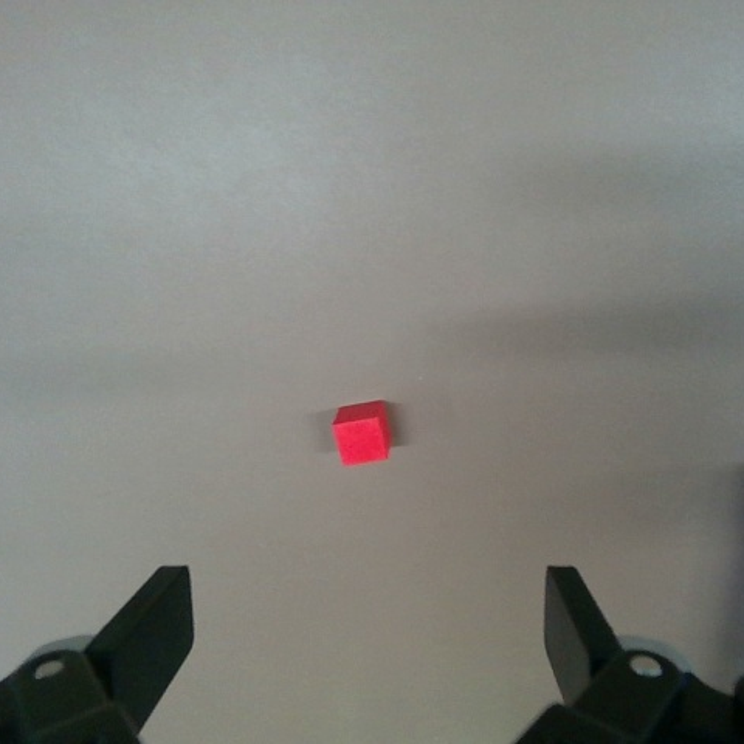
Would the red cube go between two walls 2 centimeters apart?
Answer:
nope
From where this photo was taken, how far away is the red cube? No need to be exact.
Answer:
44 centimeters
